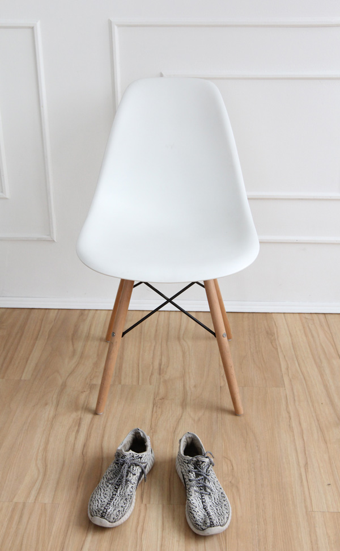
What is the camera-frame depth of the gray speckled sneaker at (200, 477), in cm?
106.9
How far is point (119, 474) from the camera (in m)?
1.082
